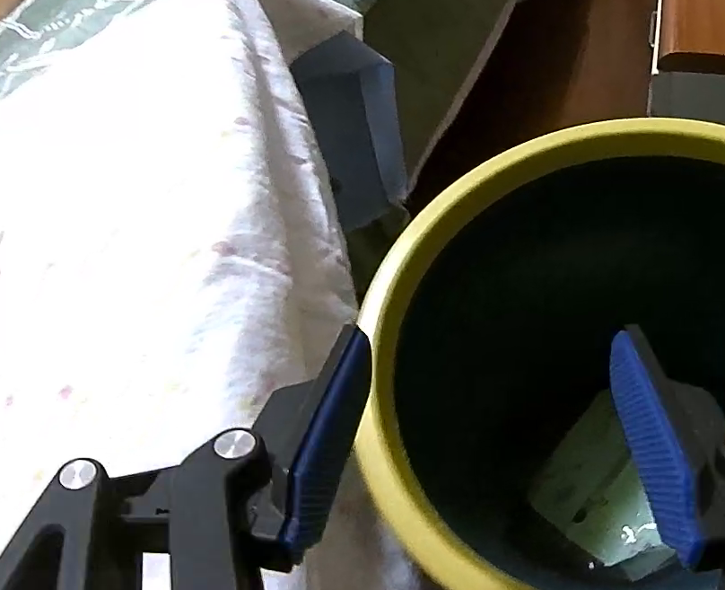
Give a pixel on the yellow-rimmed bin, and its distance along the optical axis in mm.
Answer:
(639, 154), 241 mm

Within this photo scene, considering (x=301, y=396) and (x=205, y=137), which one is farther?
(x=205, y=137)

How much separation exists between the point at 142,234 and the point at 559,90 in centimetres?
141.8

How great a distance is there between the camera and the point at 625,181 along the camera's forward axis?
252mm

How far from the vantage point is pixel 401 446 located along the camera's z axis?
8.23 inches

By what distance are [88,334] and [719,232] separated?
308 millimetres

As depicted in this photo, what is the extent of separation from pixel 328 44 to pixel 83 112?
9.18 inches

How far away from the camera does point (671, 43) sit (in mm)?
445

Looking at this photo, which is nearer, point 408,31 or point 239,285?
point 239,285

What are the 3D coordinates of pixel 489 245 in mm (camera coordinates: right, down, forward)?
(63, -24, 268)

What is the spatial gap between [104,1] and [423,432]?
171.1 centimetres

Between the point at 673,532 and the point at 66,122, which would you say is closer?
the point at 673,532

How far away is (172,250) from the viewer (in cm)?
23.0

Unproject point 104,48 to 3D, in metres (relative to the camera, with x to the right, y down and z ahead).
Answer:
(-0.226, -0.187, 0.390)

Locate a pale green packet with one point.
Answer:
[603, 496]

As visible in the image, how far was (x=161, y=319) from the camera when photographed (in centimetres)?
20.9

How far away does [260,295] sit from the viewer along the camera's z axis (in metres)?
0.21

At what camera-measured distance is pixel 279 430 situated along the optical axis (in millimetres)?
89

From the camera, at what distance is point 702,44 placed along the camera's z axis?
428 mm
